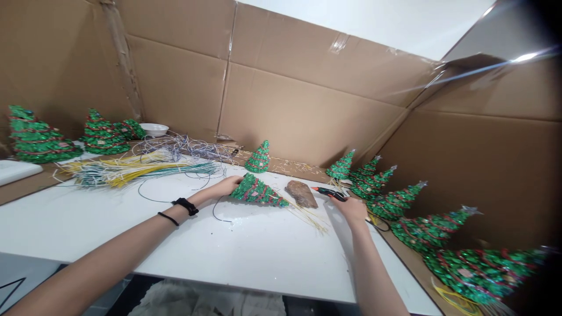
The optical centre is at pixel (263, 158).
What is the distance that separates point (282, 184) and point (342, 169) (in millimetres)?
335

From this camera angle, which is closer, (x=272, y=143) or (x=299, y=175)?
(x=299, y=175)

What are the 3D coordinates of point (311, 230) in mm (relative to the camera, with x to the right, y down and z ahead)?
(125, 251, 365)

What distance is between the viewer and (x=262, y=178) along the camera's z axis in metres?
0.552

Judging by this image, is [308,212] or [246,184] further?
[308,212]

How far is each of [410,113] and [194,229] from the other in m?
0.903

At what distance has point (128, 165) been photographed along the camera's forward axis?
1.317 feet

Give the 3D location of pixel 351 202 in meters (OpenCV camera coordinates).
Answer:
(0.250, 0.168, 0.398)

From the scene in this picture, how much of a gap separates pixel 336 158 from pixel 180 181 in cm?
72.2

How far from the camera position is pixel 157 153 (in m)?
0.479

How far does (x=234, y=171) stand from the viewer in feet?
1.763

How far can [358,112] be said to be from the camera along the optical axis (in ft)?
1.930

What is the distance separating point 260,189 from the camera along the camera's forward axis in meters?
0.370

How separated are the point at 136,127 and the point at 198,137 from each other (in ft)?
0.757

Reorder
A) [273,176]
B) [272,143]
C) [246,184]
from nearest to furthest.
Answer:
[246,184]
[273,176]
[272,143]

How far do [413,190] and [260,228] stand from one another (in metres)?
0.500

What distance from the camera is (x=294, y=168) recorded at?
67.8 centimetres

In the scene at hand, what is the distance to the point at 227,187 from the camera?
348 millimetres

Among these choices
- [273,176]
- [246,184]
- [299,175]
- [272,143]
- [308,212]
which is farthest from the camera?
[272,143]

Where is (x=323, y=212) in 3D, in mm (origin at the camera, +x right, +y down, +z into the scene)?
(189, 228, 442)

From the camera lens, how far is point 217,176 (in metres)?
0.480

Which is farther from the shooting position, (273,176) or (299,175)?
(299,175)

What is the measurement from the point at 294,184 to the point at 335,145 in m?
0.362
